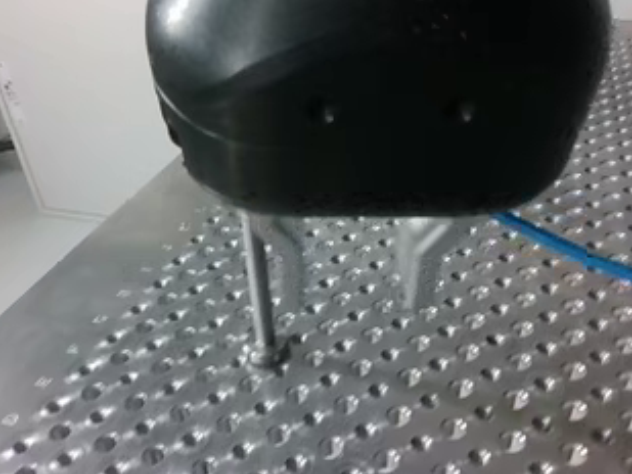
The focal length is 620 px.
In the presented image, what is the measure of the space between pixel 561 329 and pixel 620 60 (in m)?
0.363

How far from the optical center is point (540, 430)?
0.223m

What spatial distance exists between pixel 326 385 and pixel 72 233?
64.76 inches

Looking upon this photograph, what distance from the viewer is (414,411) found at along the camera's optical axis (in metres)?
0.232

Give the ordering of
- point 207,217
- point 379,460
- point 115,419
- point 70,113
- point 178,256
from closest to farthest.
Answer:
point 379,460
point 115,419
point 178,256
point 207,217
point 70,113

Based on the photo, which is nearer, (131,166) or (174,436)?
(174,436)

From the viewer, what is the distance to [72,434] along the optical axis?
232 mm

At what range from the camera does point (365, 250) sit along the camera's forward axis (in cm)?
32.4

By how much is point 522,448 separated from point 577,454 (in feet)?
0.059

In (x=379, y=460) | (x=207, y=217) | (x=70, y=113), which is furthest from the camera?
(x=70, y=113)

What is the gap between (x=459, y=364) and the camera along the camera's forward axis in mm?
251

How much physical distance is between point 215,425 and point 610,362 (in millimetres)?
157

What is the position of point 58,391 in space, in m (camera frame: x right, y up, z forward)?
(-0.105, -0.063, 0.250)

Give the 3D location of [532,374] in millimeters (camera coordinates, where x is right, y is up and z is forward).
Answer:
(85, -54, 245)

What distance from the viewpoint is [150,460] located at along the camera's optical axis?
22.1 centimetres

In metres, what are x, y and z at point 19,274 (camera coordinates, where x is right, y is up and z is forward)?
(-0.766, -0.098, 1.598)

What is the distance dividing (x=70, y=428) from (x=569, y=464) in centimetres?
18.1

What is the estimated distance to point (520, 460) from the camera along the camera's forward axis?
213 millimetres

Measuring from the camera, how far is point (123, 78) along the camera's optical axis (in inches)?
57.36

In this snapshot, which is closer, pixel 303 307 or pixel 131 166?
pixel 303 307

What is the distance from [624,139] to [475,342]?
226 mm

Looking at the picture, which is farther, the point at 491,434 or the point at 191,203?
the point at 191,203

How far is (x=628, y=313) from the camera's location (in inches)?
10.79
